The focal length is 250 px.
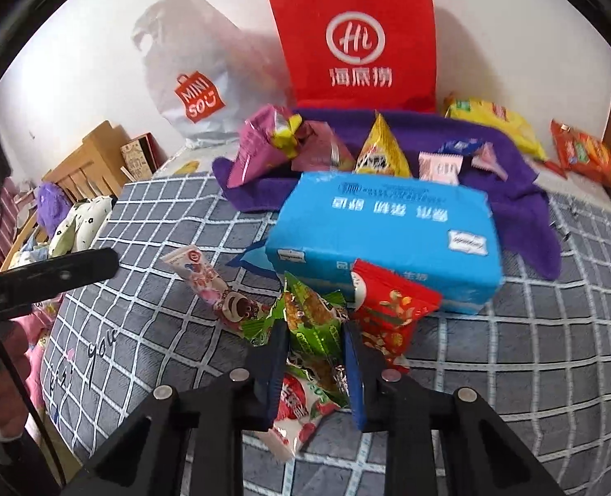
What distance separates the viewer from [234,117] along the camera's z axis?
1.270 feet

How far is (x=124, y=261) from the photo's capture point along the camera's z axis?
0.920 ft

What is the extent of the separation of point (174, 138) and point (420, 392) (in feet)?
2.741

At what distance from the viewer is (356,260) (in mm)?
142

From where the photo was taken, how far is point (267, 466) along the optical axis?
0.115 meters

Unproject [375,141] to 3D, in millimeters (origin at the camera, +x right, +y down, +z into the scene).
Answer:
(73, -114, 246)

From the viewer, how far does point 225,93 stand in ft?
1.135

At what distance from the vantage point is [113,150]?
66.4 cm

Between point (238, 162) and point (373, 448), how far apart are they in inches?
10.83

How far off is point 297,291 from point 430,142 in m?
0.304

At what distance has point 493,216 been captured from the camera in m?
0.176

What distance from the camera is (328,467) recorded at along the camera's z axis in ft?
0.356

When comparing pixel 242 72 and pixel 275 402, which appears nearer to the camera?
pixel 275 402

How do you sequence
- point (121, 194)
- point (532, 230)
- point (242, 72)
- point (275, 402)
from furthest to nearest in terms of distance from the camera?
point (121, 194) > point (242, 72) > point (532, 230) > point (275, 402)

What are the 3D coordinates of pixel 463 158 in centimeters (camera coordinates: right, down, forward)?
(18.3, -10.9, 24.2)

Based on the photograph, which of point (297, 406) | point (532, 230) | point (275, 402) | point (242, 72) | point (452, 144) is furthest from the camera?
point (242, 72)

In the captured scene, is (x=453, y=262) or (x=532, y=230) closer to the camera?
(x=453, y=262)

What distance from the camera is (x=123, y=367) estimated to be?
0.181m

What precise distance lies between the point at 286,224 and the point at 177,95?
1.321 feet

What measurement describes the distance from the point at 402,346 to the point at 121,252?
0.364 metres

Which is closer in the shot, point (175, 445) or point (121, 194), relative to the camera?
point (175, 445)

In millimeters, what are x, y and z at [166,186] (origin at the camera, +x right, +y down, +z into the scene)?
(-223, -101, 355)

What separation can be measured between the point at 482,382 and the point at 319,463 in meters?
0.121
